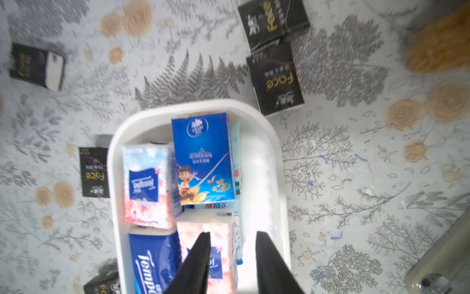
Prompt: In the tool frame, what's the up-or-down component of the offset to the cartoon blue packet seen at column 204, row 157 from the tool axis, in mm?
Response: 16 mm up.

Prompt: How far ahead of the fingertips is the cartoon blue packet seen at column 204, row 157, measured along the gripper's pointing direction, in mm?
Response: 62 mm.

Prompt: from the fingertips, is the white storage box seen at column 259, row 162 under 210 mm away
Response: Yes.

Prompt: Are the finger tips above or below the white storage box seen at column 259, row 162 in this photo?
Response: Below.

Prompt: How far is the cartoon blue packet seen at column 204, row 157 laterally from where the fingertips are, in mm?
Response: 26 mm to the left.

